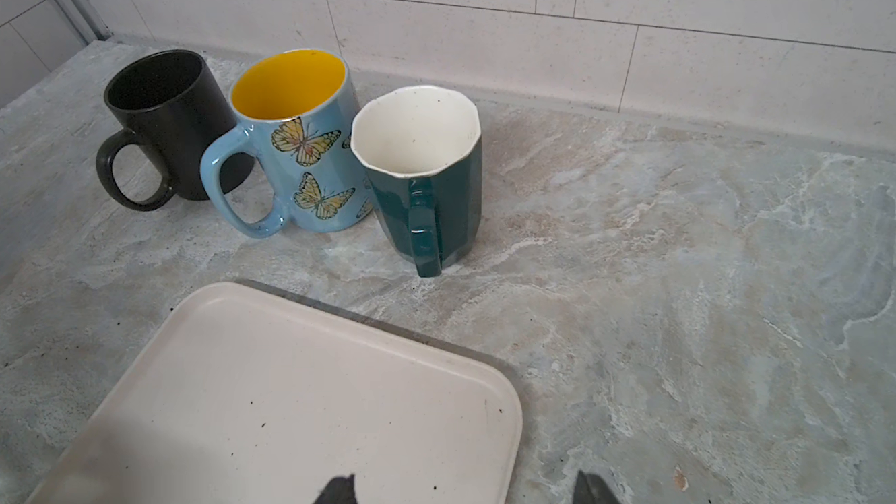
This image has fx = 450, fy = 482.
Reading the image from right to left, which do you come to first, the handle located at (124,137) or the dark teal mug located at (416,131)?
The dark teal mug

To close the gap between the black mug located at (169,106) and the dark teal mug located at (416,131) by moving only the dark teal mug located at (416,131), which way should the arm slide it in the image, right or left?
Left

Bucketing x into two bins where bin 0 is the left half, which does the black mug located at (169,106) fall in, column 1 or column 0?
Column 0

